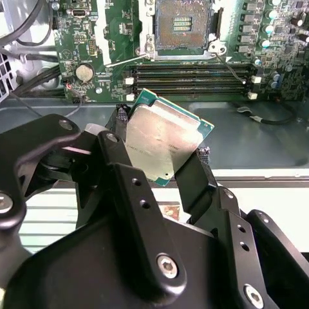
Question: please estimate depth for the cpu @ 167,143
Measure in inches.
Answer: roughly 5.8 inches

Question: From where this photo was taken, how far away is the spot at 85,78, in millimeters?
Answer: roughly 301 millimeters

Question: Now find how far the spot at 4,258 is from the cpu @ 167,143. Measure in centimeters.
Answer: roughly 10.4 centimeters

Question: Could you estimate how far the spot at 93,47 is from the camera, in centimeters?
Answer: roughly 28.6 centimeters

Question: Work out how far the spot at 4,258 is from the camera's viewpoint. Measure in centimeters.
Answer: roughly 5.8 centimeters

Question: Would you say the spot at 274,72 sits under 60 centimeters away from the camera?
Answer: yep

